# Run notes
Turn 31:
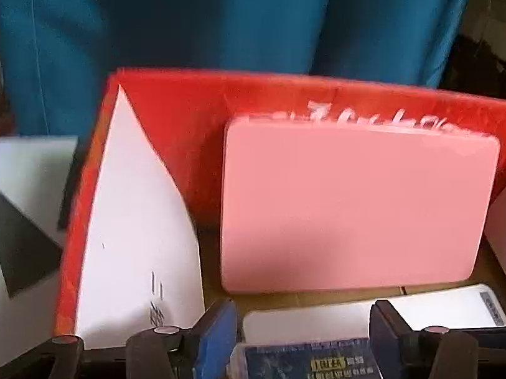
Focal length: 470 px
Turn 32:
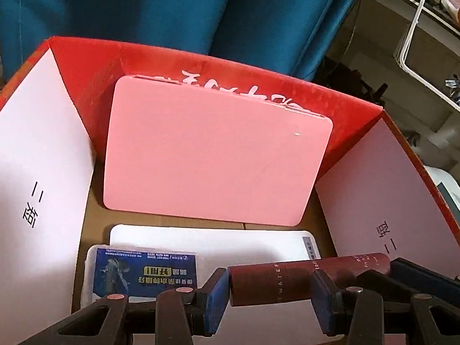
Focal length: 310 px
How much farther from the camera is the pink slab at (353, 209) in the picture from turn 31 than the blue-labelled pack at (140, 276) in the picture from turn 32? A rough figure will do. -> 4 inches
